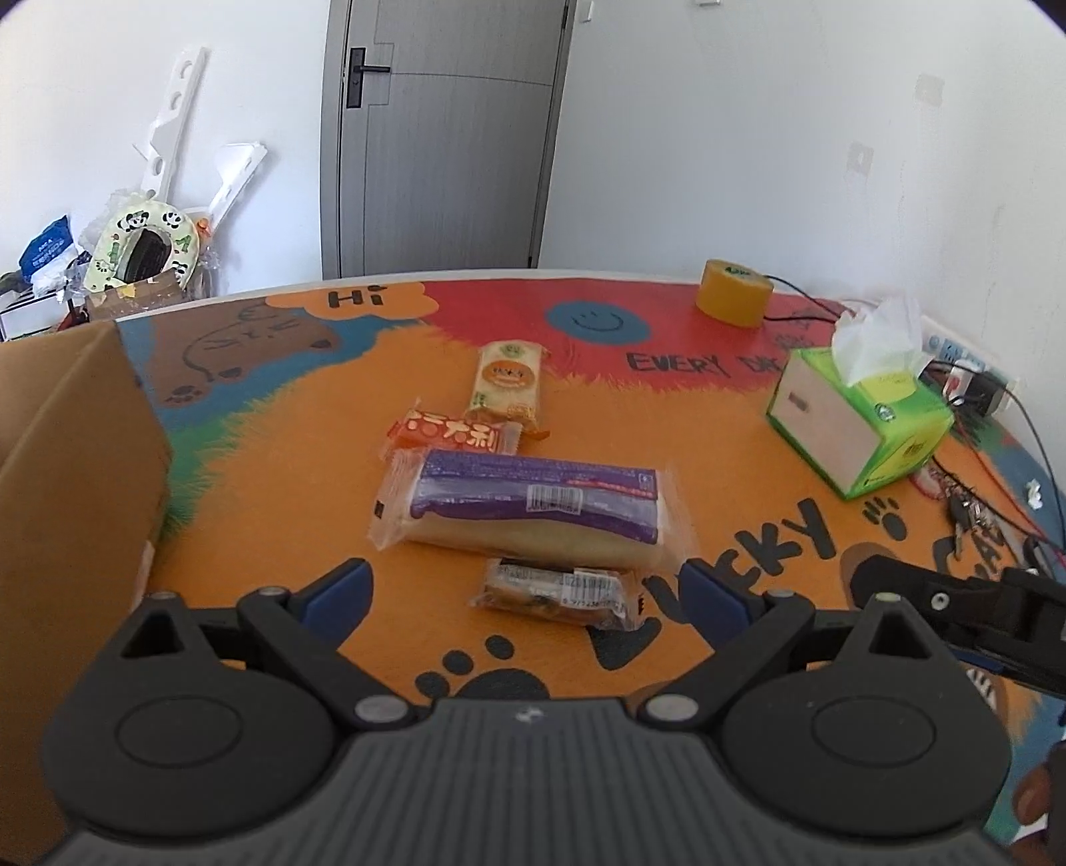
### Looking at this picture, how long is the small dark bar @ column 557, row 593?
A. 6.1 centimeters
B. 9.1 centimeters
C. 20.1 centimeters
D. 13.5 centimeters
A

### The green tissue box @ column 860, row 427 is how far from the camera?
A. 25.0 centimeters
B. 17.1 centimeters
A

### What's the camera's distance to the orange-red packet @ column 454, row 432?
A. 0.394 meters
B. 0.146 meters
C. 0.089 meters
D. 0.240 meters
D

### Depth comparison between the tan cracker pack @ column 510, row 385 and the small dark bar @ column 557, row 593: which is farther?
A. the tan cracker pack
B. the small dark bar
A

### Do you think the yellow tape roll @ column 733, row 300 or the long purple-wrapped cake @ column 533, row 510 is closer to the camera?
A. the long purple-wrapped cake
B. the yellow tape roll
A

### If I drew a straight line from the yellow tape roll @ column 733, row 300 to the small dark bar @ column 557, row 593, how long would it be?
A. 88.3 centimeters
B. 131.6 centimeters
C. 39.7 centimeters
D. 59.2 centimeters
C

